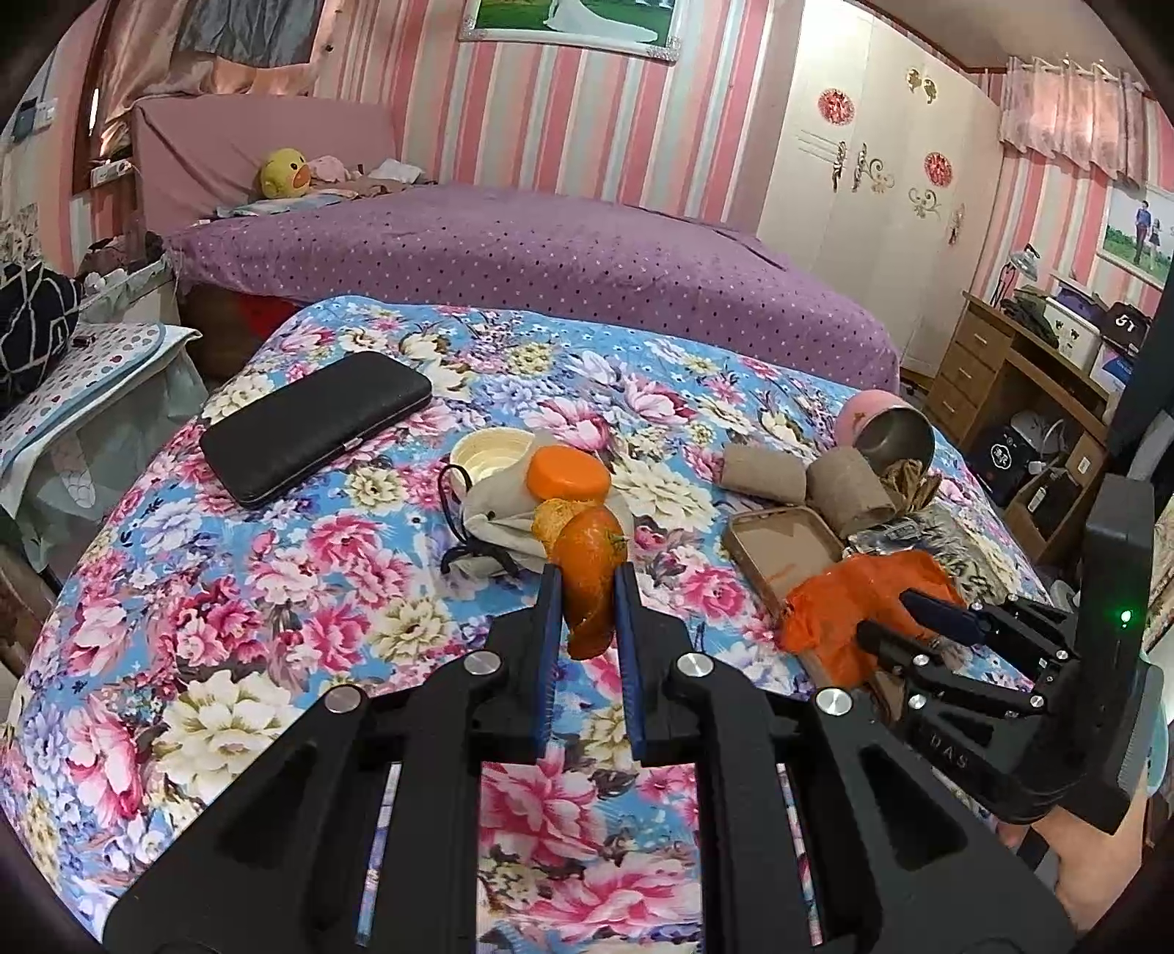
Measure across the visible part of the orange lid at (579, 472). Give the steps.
Real span: about 4.0 cm
Edges: (527, 472), (609, 473)
Apparent span = sqrt((609 - 527)^2 + (473 - 472)^2) = 82 px
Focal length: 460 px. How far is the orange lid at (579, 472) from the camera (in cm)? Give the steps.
Depth = focal length * real span / apparent span = 460 * 4.0 / 82 = 22.4 cm
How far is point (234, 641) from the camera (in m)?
0.137
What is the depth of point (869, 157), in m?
1.647
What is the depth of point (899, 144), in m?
1.555
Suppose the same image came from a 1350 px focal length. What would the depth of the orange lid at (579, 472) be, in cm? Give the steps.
Depth = focal length * real span / apparent span = 1350 * 4.0 / 82 = 65.9 cm
